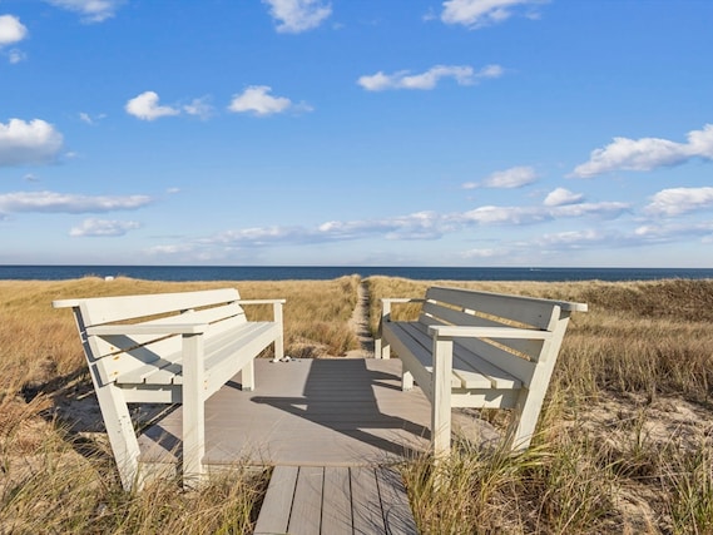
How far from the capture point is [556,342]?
122 inches

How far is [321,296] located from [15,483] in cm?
1717

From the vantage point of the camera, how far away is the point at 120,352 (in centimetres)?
317

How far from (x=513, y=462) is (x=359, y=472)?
954mm

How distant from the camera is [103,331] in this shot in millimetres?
2858

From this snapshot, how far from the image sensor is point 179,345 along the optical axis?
4.30 m

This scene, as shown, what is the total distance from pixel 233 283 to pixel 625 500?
3101 cm

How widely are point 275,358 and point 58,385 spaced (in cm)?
258

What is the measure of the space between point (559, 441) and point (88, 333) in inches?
127

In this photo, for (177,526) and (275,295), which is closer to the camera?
(177,526)

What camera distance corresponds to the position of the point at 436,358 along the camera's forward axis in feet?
9.70

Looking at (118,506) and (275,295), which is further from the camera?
(275,295)

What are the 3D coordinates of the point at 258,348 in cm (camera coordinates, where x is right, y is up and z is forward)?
(-98, -82, 476)

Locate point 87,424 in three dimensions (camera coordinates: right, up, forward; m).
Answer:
(-2.52, -1.47, 4.39)

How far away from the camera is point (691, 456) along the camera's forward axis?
3.49 meters

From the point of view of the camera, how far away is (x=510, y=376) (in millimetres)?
3331

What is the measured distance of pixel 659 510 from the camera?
117 inches

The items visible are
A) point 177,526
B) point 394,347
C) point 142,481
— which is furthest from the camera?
point 394,347

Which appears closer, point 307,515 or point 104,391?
point 307,515

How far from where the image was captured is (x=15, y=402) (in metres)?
4.25

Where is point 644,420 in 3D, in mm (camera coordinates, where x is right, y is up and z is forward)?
(2567, -1368, 4364)

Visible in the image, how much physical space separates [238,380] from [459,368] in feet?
9.70

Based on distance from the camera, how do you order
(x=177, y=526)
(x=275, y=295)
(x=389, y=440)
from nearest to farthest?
(x=177, y=526)
(x=389, y=440)
(x=275, y=295)
